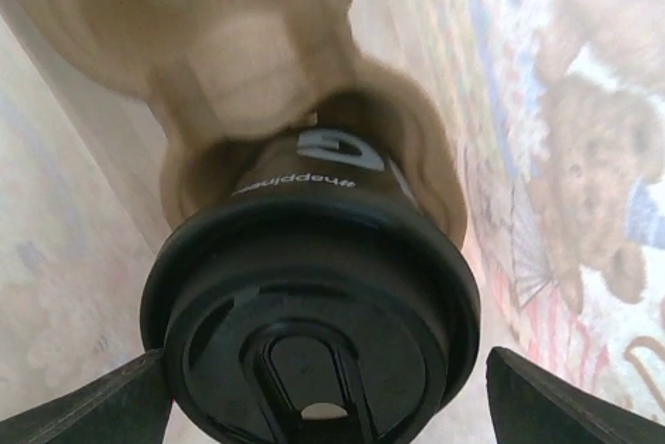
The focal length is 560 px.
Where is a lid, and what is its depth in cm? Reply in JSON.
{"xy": [312, 320], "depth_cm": 12.8}
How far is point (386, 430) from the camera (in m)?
0.15
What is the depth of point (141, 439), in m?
0.13
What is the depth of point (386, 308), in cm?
12.5
